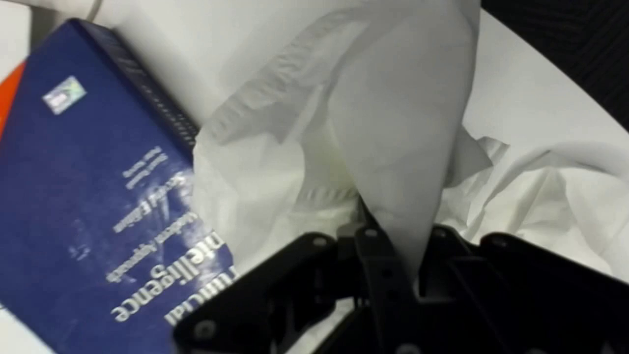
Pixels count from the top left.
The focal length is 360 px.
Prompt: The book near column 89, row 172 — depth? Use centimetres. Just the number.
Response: 22.7

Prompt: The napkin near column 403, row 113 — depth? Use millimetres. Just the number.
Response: 146

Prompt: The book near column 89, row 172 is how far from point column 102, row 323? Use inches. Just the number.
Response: 4.2

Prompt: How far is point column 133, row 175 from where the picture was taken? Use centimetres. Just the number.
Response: 23.1

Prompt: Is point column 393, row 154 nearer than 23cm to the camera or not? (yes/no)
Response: yes

